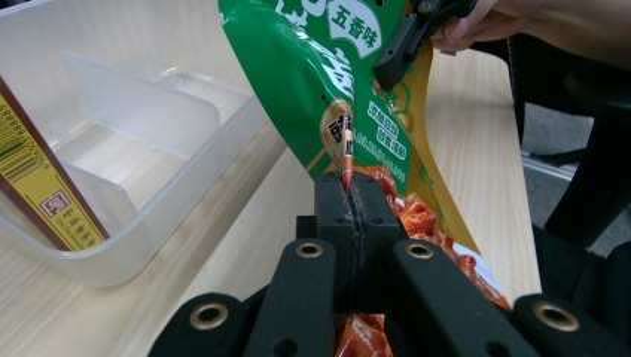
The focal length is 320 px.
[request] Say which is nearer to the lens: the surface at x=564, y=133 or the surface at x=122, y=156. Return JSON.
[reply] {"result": "surface at x=122, y=156"}
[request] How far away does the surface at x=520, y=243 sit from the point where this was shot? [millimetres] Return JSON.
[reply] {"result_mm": 235}
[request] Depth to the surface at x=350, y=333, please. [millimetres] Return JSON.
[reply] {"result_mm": 82}
